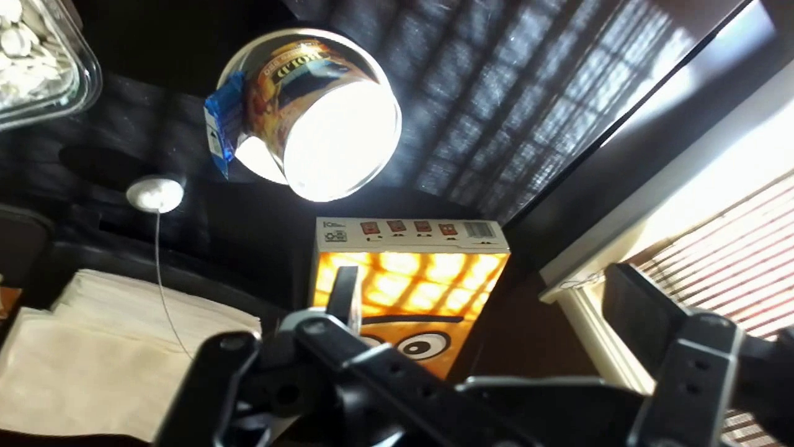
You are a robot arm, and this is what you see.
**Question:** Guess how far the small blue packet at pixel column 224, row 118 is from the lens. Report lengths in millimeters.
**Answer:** Looks like 273mm.

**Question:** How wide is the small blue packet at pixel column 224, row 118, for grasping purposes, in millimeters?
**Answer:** Probably around 20mm.

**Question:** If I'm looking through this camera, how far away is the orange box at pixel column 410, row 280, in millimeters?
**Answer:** Close to 460mm.

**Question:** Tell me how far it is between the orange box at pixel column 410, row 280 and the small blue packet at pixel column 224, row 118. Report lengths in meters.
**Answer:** Around 0.250m, point to point.

